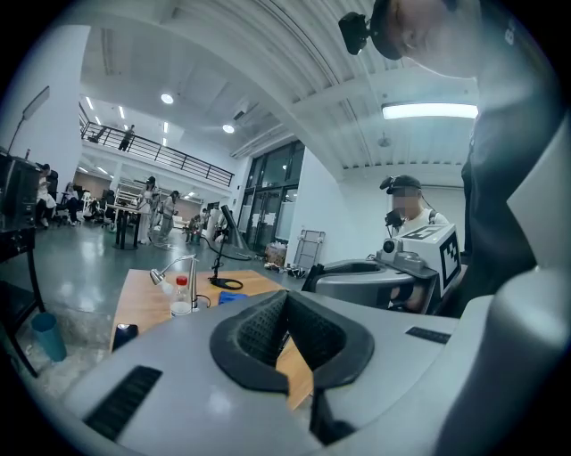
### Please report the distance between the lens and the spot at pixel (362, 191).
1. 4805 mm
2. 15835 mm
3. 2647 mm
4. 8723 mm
3

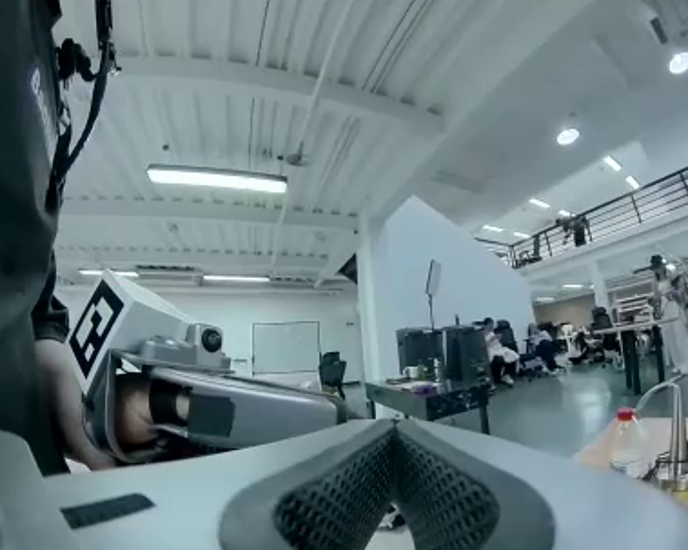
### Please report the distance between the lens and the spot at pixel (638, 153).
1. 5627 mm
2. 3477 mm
2

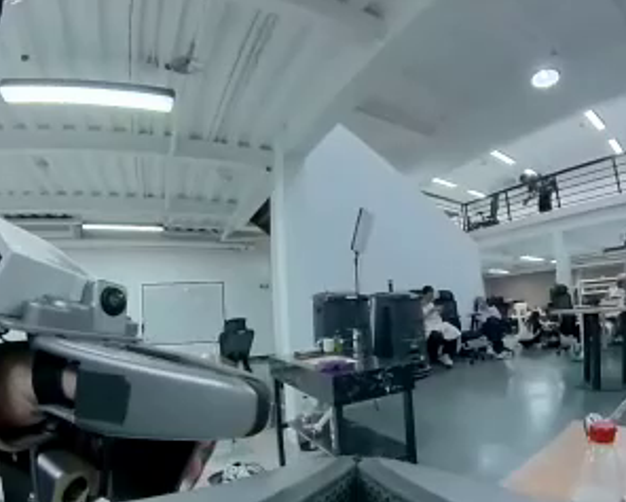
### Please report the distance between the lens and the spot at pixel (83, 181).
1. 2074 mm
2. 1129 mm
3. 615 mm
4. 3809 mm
4

